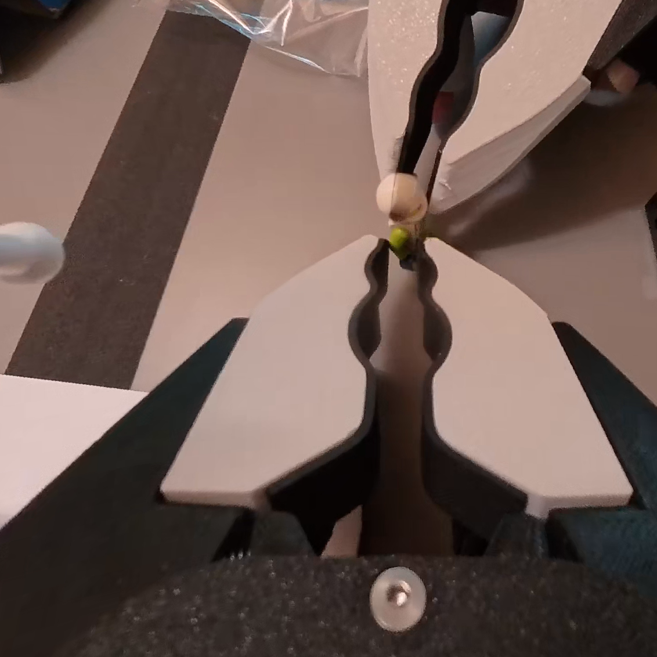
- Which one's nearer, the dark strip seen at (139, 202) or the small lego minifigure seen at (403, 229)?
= small lego minifigure
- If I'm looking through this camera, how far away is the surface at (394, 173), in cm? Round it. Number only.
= 12
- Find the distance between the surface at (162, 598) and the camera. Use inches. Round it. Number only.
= 2
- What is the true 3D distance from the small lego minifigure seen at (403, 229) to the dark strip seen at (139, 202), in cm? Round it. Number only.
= 12
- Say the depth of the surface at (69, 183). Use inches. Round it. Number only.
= 8
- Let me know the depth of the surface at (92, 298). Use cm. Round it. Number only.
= 19
